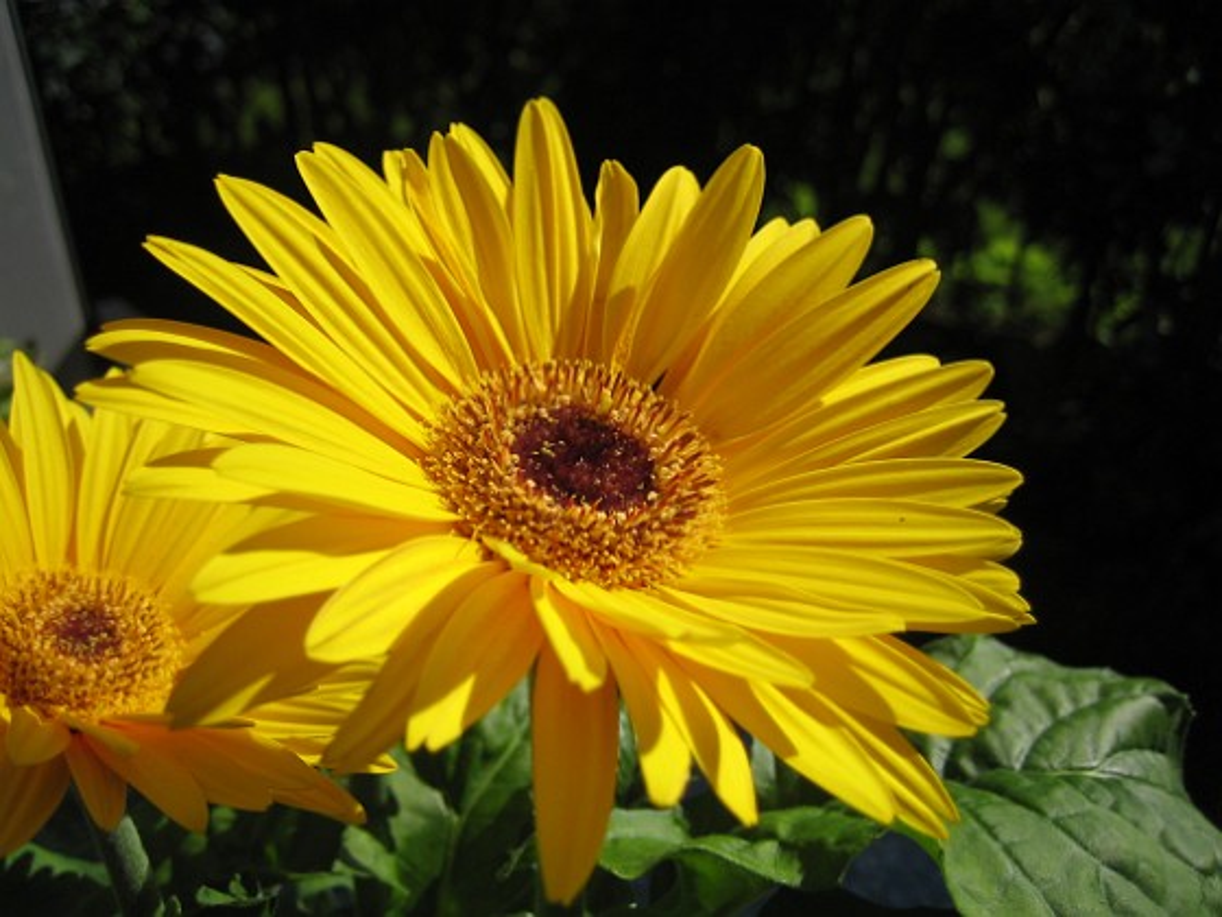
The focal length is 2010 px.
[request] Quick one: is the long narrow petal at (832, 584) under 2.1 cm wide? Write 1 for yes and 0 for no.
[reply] 1
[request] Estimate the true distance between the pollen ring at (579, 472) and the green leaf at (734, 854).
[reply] 4.9 cm
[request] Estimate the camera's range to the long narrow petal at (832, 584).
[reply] 20.0 cm
